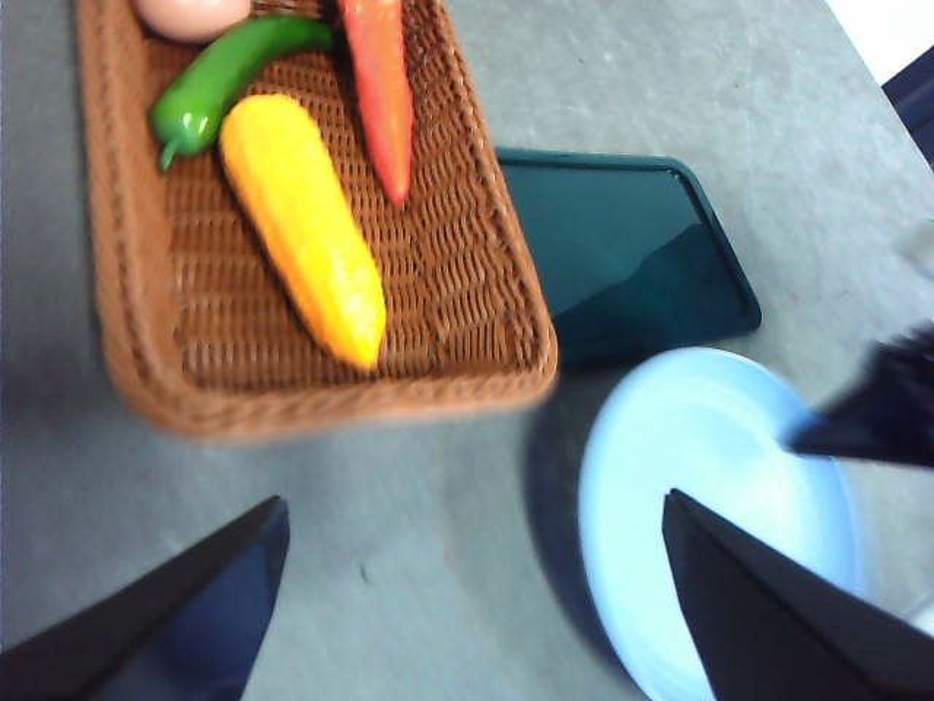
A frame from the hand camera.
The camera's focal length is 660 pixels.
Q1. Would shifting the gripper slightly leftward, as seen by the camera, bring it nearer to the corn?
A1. yes

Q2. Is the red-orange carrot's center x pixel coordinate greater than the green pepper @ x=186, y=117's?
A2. yes

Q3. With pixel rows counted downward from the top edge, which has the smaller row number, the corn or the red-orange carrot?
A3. the red-orange carrot

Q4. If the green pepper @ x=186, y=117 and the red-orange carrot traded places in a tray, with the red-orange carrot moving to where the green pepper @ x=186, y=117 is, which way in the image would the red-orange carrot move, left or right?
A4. left

